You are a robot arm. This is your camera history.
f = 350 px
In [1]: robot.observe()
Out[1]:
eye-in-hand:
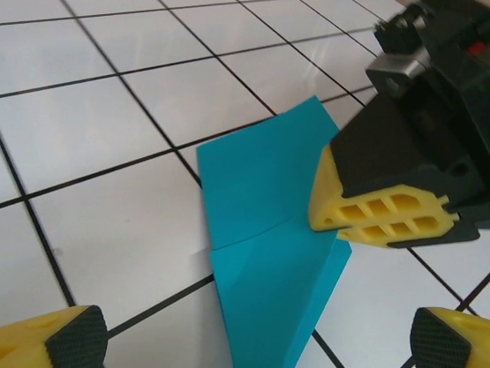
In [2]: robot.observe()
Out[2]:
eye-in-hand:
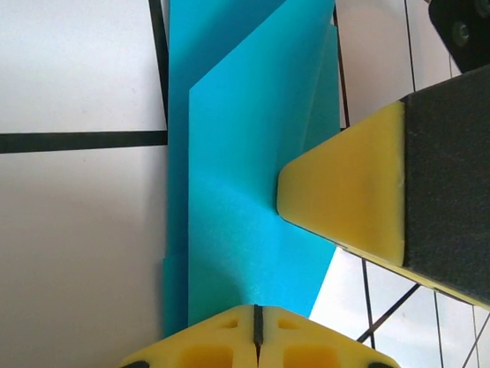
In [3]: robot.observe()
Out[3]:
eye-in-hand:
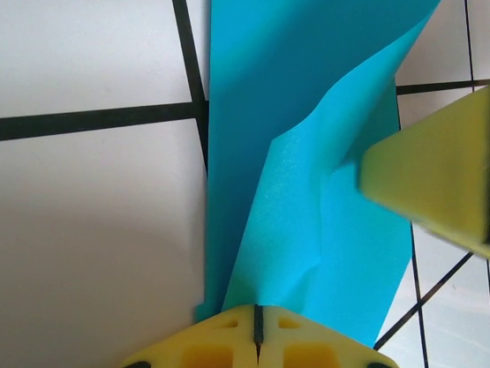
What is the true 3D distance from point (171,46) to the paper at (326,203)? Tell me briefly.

Straight line: 64 mm.

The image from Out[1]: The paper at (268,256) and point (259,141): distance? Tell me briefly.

They're about 109 mm apart.

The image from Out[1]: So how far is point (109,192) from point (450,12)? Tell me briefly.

That's roughly 199 mm.

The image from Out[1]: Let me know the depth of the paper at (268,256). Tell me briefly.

The depth is 187 mm.

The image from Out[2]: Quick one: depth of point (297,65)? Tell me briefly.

Point (297,65) sits about 125 mm away.

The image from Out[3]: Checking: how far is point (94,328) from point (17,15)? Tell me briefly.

Around 62 mm.

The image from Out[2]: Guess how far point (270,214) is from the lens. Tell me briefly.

Somewhere near 118 mm.

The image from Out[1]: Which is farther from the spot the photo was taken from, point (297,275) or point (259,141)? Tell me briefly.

I'd go with point (259,141).

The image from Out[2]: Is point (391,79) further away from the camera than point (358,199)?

Yep.

